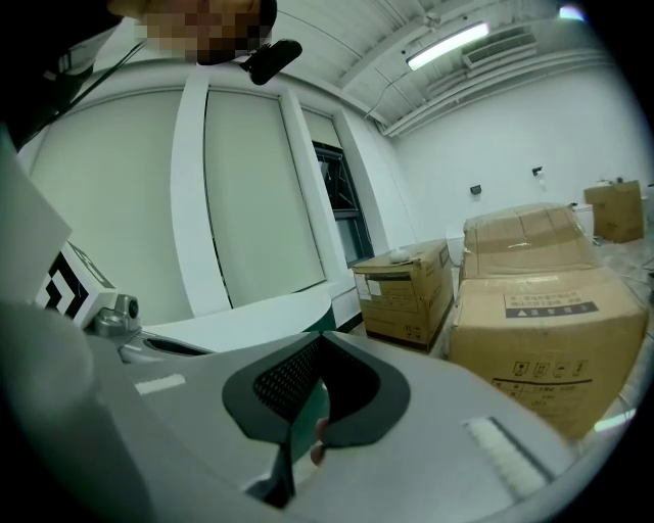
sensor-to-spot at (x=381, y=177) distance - 176 centimeters
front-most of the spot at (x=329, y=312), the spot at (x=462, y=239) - The spot at (x=329, y=312)
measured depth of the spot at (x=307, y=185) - 120 centimeters
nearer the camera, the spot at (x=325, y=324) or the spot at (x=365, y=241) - The spot at (x=325, y=324)
